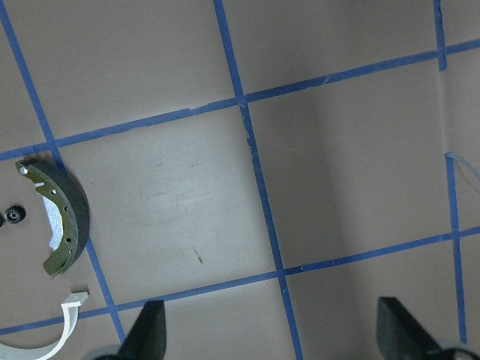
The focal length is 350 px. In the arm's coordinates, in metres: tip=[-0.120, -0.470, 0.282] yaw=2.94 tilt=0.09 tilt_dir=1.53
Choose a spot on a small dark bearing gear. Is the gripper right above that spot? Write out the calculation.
Small dark bearing gear: pixel (16, 214)
Spot straight below the gripper: (249, 180)
Gap right in the picture: about -0.298 m
Gap up in the picture: about -0.033 m
Picture right, in the arm's axes = (cos(yaw), sin(yaw)) = (cos(2.94), sin(2.94)) = (-0.980, 0.200)
Picture up, in the arm's axes = (-sin(yaw), cos(yaw)) = (-0.200, -0.980)
Move = gap right * picture right + gap up * picture up = -0.298 * (-0.980, 0.200) + (-0.033) * (-0.200, -0.980) = (0.299, -0.027) m
Goal = tip + move = (-0.120, -0.470) + (0.299, -0.027) = (0.179, -0.497) m
Distance to move = sqrt(0.299^2 + (-0.027)^2) = 0.300 m
Lined up (within 0.02 m)? 0.300 >= 0.02, so no
